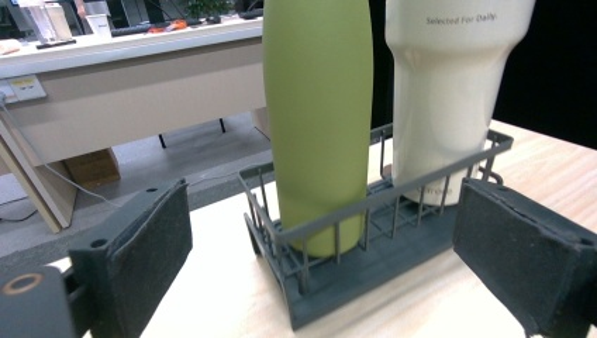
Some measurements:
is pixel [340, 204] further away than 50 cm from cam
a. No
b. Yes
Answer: a
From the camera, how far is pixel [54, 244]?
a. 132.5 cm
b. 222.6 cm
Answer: a
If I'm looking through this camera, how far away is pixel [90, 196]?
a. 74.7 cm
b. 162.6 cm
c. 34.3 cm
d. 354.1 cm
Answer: b
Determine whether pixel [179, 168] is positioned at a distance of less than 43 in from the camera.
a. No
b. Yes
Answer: a
